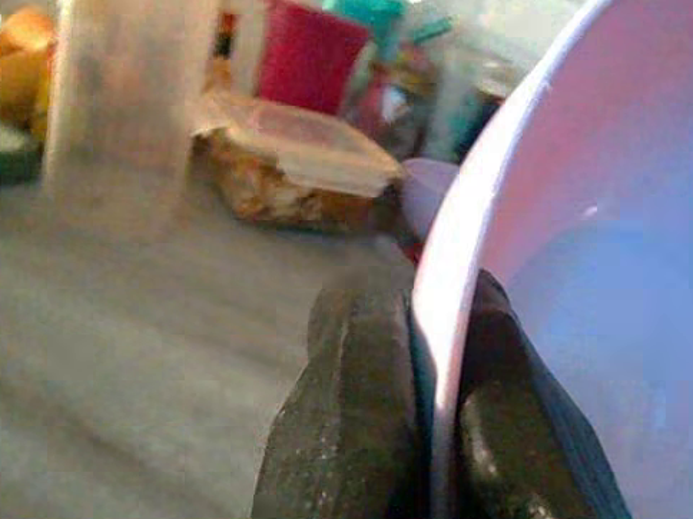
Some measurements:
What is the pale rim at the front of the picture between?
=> The two dark gripper fingers
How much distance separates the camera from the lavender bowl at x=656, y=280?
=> roughly 0.130 metres
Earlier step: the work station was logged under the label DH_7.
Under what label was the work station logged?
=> The work station was logged under the label DH_7.
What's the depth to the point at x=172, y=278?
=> roughly 0.368 metres
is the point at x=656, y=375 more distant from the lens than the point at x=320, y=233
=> no
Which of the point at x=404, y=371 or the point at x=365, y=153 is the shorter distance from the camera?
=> the point at x=404, y=371
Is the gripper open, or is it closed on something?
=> The gripper is closed on the rim of a pale container.
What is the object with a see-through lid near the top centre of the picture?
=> A food storage container
